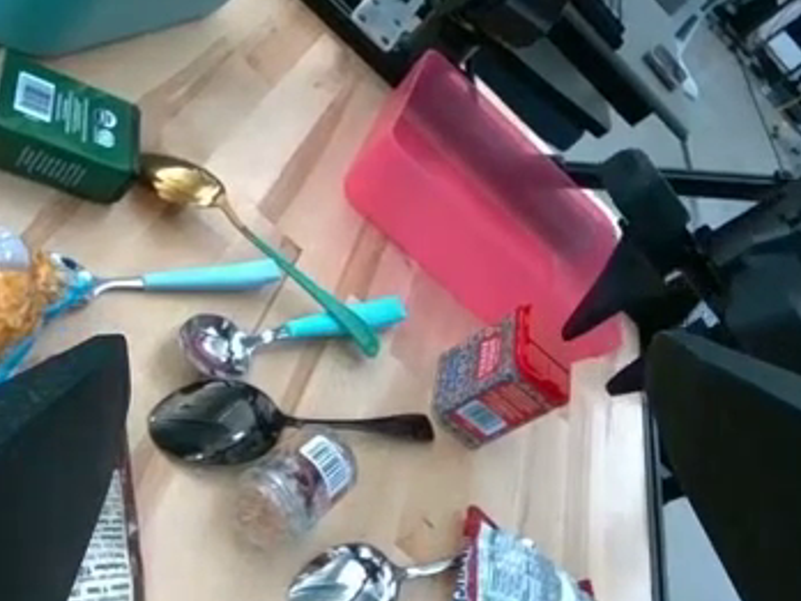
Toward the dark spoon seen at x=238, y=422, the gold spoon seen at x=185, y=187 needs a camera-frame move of 3.8 cm to the right, 12.3 cm down and 6.2 cm back.
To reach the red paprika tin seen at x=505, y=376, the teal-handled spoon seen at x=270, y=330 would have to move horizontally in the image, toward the right.
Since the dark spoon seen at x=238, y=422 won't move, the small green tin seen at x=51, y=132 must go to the right in the image to meet it.
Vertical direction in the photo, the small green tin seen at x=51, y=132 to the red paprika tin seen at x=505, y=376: down.
